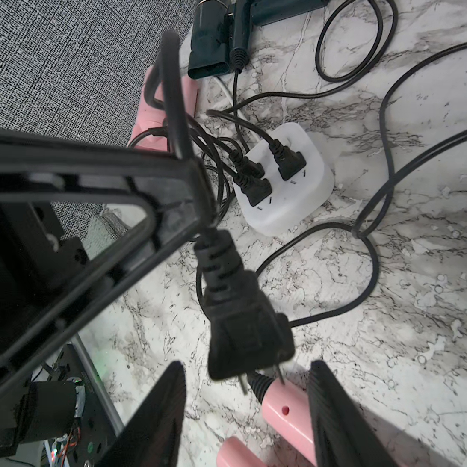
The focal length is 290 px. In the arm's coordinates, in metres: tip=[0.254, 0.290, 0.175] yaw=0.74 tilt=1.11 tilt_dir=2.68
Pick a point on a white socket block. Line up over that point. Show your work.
White socket block: at (299, 194)
Where the gripper would land: (380, 389)
Offset right in the image ≈ -0.032 m
Offset up in the image ≈ 0.149 m
Image right, in the arm's axes = (cos(yaw), sin(yaw)) = (cos(0.74), sin(0.74)) = (0.738, 0.674)
Image up, in the arm's axes = (-sin(yaw), cos(yaw)) = (-0.674, 0.738)
Move = offset right × image right + offset up × image up = -0.032 × (0.738, 0.674) + 0.149 × (-0.674, 0.738) = (-0.124, 0.088) m
Target = tip + move = (0.254, 0.290) + (-0.124, 0.088) = (0.130, 0.378) m
Distance to move = √((-0.124)² + 0.088²) = 0.152 m
Lined up before the move (within 0.02 m)? 0.152 ≥ 0.02, so no
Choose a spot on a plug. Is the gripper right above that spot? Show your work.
Plug: at (291, 161)
Where the gripper would land: (380, 389)
Offset right in the image ≈ -0.031 m
Offset up in the image ≈ 0.176 m
Image right, in the arm's axes = (cos(yaw), sin(yaw)) = (cos(0.74), sin(0.74)) = (0.738, 0.674)
Image up, in the arm's axes = (-sin(yaw), cos(yaw)) = (-0.674, 0.738)
Move = offset right × image right + offset up × image up = -0.031 × (0.738, 0.674) + 0.176 × (-0.674, 0.738) = (-0.142, 0.109) m
Target = tip + move = (0.254, 0.290) + (-0.142, 0.109) = (0.112, 0.399) m
Distance to move = √((-0.142)² + 0.109²) = 0.179 m
Lined up (within 0.02 m)? 0.179 ≥ 0.02, so no
